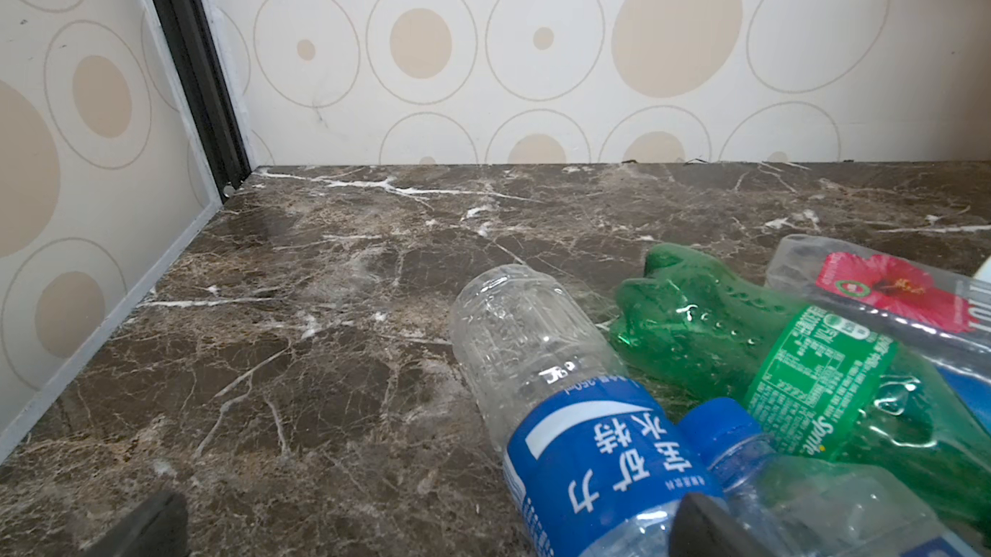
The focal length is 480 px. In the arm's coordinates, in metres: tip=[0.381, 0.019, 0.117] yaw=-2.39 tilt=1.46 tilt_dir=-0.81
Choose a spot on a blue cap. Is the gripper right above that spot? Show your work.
Blue cap: pixel (719, 425)
Where the gripper would land: below the image
Gap right in the image ≈ 0.107 m
Gap up in the image ≈ 0.065 m
Image right, in the arm's axes = (cos(yaw), sin(yaw)) = (cos(-2.39), sin(-2.39)) = (-0.731, -0.683)
Image up, in the arm's axes = (-sin(yaw), cos(yaw)) = (0.683, -0.731)
Move = gap right × image right + gap up × image up = 0.107 × (-0.731, -0.683) + 0.065 × (0.683, -0.731) = (-0.034, -0.121) m
Target = tip + move = (0.381, 0.019) + (-0.034, -0.121) = (0.347, -0.102) m
Distance to move = √((-0.034)² + (-0.121)²) = 0.126 m
Lined up (within 0.02 m)? 0.126 ≥ 0.02, so no
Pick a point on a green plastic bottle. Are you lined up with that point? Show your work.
Green plastic bottle: pixel (845, 395)
Where the gripper would land: below the image
Gap right in the image ≈ 0.150 m
Gap up in the image ≈ 0.067 m
Image right, in the arm's axes = (cos(yaw), sin(yaw)) = (cos(-2.39), sin(-2.39)) = (-0.731, -0.683)
Image up, in the arm's axes = (-sin(yaw), cos(yaw)) = (0.683, -0.731)
Move = gap right × image right + gap up × image up = 0.150 × (-0.731, -0.683) + 0.067 × (0.683, -0.731) = (-0.064, -0.151) m
Target = tip + move = (0.381, 0.019) + (-0.064, -0.151) = (0.317, -0.132) m
Distance to move = √((-0.064)² + (-0.151)²) = 0.164 m
Lined up (within 0.02 m)? 0.164 ≥ 0.02, so no
